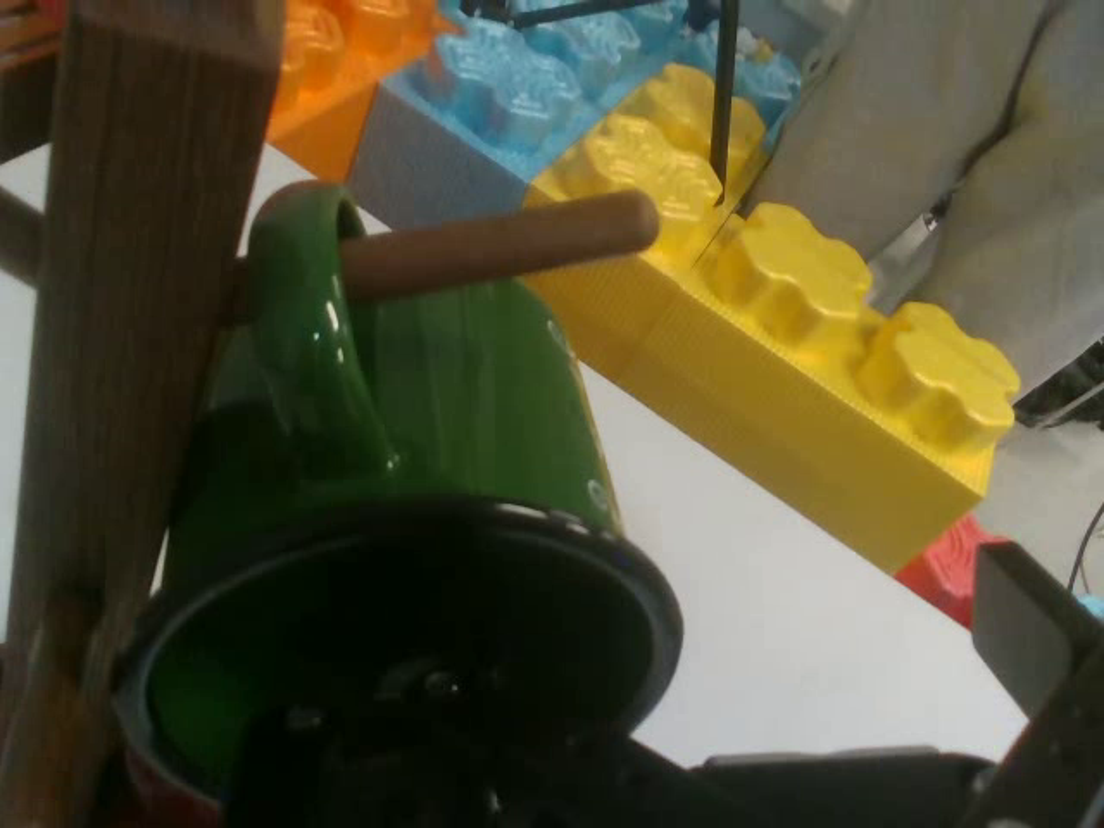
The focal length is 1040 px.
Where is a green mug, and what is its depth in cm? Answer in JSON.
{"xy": [397, 521], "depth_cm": 14.5}
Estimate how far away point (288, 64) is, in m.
0.763
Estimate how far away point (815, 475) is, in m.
0.882
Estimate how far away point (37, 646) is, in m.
0.168
